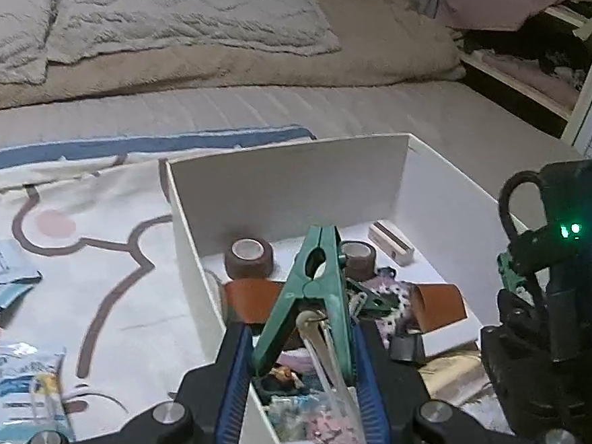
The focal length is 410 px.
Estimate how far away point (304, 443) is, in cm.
23.5
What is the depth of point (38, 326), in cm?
29.8
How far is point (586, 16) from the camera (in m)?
0.81
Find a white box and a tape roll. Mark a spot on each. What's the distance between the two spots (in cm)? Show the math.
White box: pixel (270, 192), depth: about 40.1 cm
Tape roll: pixel (247, 259), depth: about 38.5 cm
Difference in the image plane: about 6.7 cm
Depth difference = 40.1 - 38.5 = 1.6 cm
Distance = sqrt(difference in the image plane^2 + depth difference^2) = sqrt(6.7^2 + 1.6^2) = 6.9 cm
